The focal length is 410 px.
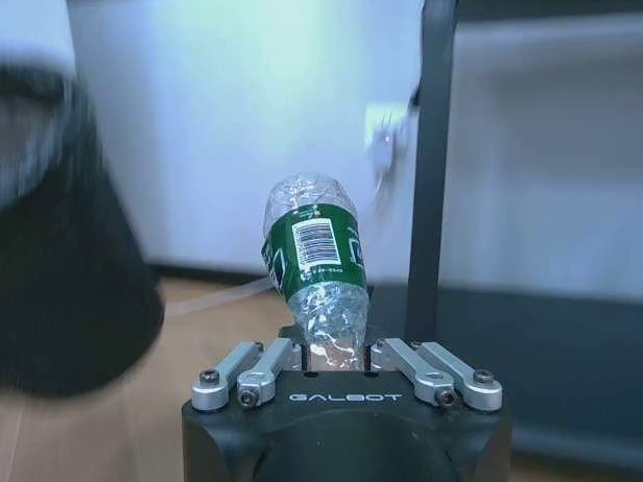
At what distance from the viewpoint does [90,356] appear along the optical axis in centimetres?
36.6

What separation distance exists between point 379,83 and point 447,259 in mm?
386

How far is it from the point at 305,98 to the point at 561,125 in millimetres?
492

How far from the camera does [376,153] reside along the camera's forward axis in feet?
2.694

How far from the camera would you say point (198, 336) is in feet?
2.672

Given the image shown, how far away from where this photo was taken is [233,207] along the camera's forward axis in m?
0.976

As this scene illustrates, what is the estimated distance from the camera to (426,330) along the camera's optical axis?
1.865 ft

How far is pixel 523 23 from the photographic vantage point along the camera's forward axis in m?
0.722

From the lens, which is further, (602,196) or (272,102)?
(272,102)

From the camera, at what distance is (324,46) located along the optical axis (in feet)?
2.695

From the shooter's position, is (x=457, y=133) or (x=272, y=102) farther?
(x=272, y=102)

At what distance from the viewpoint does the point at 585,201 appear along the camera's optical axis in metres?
0.775

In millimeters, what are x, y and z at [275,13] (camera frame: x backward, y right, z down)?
(-828, -95, -467)

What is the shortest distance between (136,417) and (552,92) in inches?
34.68

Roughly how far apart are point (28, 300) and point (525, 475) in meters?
0.560

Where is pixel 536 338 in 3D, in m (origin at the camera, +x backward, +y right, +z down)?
(-0.637, 0.333, 0.152)

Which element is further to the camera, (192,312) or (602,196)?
(192,312)
